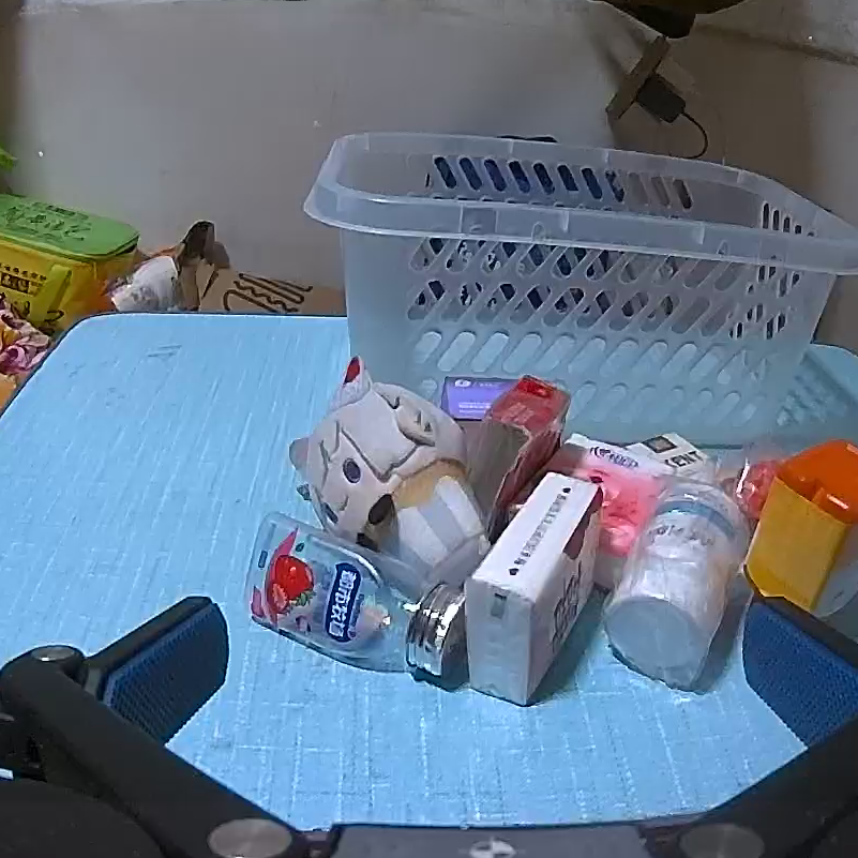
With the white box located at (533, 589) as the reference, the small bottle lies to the left in the picture.
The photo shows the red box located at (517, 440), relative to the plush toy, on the right.
